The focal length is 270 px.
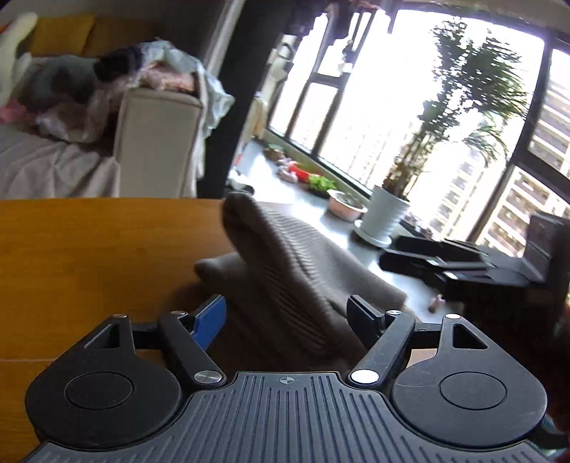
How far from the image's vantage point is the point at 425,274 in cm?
18.3

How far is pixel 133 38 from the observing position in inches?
35.57

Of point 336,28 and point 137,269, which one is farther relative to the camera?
point 336,28

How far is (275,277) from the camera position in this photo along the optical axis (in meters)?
0.186

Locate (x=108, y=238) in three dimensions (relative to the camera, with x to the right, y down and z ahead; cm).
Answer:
(-21.5, 0.4, 27.2)

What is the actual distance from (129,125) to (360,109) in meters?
2.497

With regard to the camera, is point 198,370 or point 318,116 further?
point 318,116

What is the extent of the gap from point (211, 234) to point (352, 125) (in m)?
2.676

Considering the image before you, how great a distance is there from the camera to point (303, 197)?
2338 millimetres

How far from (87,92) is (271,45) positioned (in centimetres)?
90.7

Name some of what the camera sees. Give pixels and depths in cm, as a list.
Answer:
- table [89,249]: 24.3 cm
- floor [271,167]: 278.9 cm

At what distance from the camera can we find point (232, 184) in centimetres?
177.2

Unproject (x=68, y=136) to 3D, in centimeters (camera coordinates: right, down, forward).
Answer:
(-66.3, -30.0, 56.9)

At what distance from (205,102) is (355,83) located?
2.374 m

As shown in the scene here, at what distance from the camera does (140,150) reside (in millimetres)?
646

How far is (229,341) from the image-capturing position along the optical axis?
0.728 ft

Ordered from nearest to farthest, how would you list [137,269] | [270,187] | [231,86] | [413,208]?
[137,269], [231,86], [413,208], [270,187]

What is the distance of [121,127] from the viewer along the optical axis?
1.910 ft
